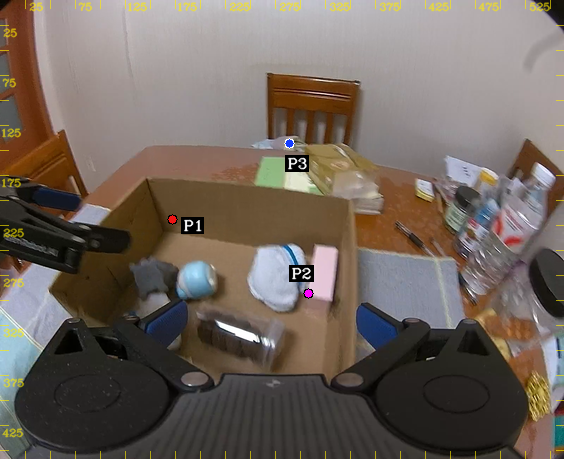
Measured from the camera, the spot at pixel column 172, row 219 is 15.3 inches away.
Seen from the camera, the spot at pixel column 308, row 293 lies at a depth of 11.2 inches.
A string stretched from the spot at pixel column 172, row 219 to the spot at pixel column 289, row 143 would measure 27.9 inches.
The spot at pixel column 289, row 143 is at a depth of 38.1 inches.
